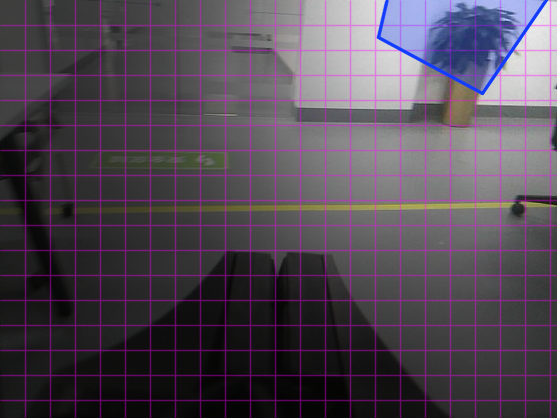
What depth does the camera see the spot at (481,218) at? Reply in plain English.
Looking through the camera, the spot at (481,218) is about 2.18 m away.
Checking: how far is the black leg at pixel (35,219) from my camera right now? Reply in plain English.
The distance between the camera and the black leg at pixel (35,219) comes out to 1.15 m.
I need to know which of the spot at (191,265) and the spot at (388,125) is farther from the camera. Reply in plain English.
Comparing the spot at (388,125) and the spot at (191,265), the more distant object is the spot at (388,125).
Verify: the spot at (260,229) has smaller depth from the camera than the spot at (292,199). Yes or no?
Yes.
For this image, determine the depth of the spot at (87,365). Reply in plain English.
From the lens, the spot at (87,365) is about 0.07 m away.
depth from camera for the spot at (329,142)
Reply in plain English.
In this image, the depth of the spot at (329,142) is roughly 3.19 m.
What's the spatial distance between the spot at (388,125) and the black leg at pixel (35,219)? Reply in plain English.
A straight line from the spot at (388,125) to the black leg at pixel (35,219) would be 3.11 m long.
